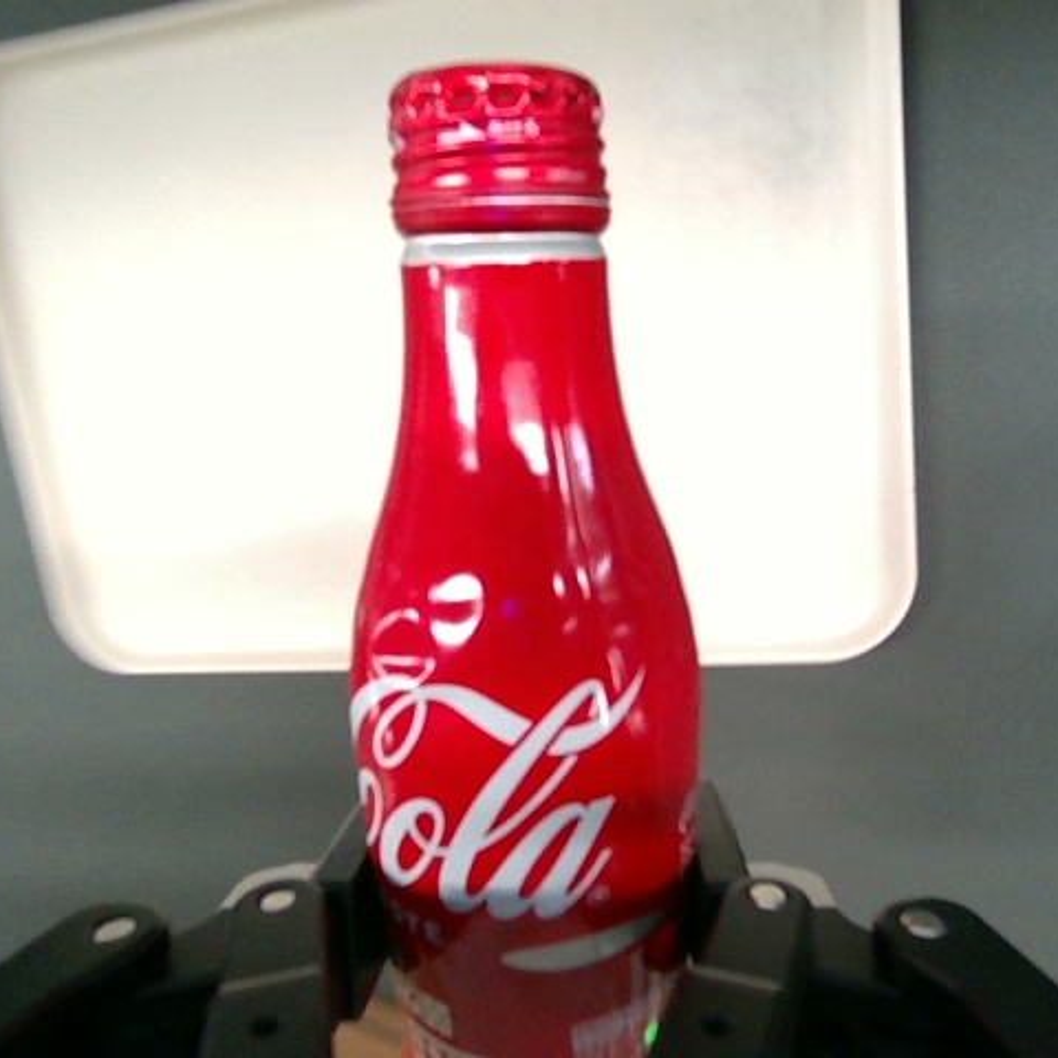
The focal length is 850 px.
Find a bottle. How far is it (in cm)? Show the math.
Pixel: (525, 710)
Opposite edges: (369, 560), (673, 560)
Span in pixels = 673 - 369 = 304 px
Actual span ≈ 3.9 cm
Distance = focal length · actual span / span in pixels = 850 · 3.9 / 304 = 10.9 cm
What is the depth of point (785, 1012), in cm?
7.8
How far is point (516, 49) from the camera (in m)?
0.306
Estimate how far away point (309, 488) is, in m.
0.359
